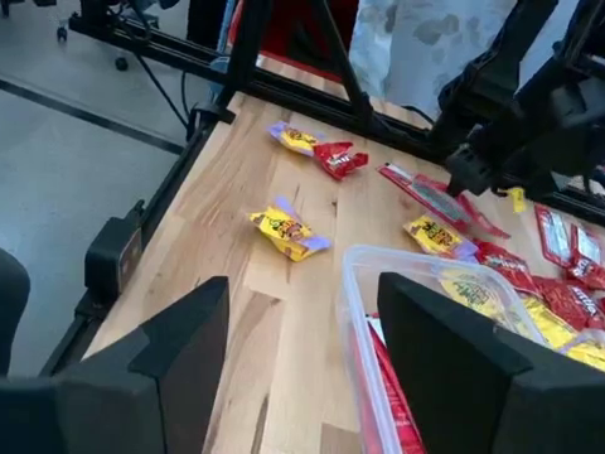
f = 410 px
Say whether the spot at (530,349) is located less than 3 centimetres from the camera that shot this. Reply YES or NO.
=> NO
Could you figure out which of the spot at (527,416) and the spot at (407,59) is farther away?
=> the spot at (407,59)
Depth comparison between the spot at (366,29) and the spot at (345,162): which is farther?
=> the spot at (366,29)
